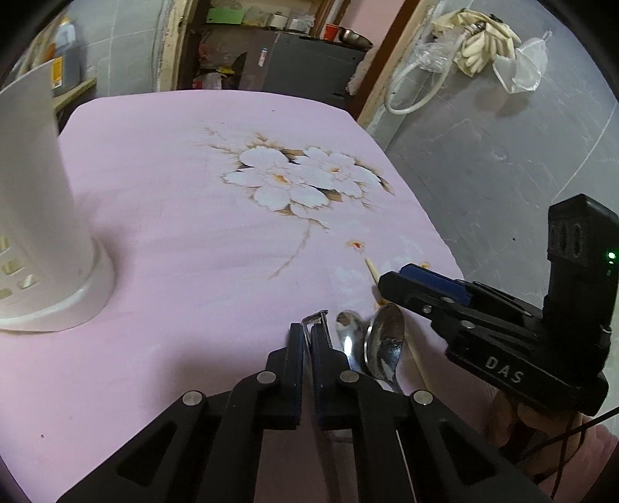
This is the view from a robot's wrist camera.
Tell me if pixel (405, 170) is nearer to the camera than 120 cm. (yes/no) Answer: yes
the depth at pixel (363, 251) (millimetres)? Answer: Estimated at 181 mm.
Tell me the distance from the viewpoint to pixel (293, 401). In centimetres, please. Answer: The depth is 7.0 cm.
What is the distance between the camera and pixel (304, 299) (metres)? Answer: Close to 0.143 m.
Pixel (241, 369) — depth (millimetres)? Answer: The depth is 111 mm.
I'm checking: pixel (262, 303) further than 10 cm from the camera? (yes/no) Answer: yes
